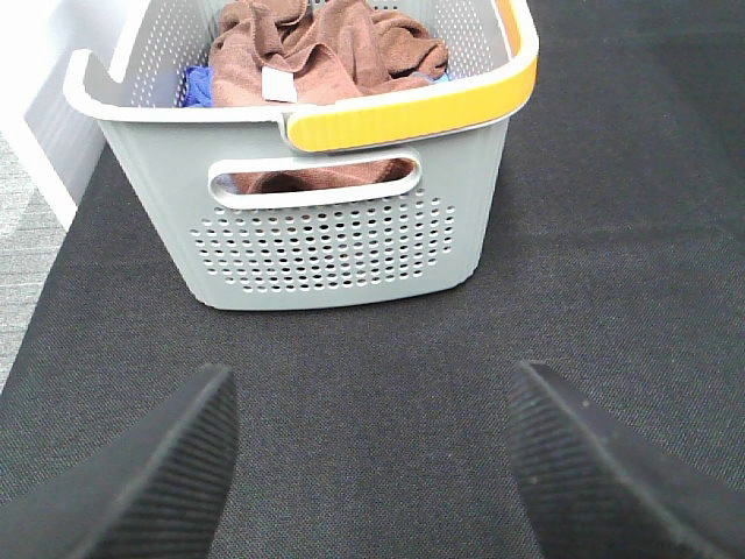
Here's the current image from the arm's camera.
The small white tag: how far in front of the fingers, along the direction the hand points, in centimetres? Number only. 38.4
Which is nearer the gripper: the towel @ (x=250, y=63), or the grey perforated basket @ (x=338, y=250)? grey perforated basket
What left/right and up/down correction puts the small white tag dead ahead of the jaws, in centimetres? left 6.9, up 3.2
